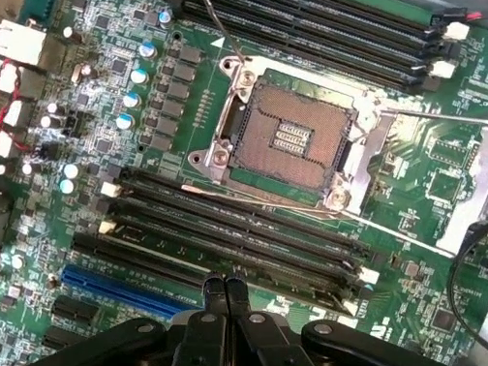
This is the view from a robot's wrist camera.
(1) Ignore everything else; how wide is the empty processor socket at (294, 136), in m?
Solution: ~0.058 m.
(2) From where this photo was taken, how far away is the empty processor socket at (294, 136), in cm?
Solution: ~21.6 cm.
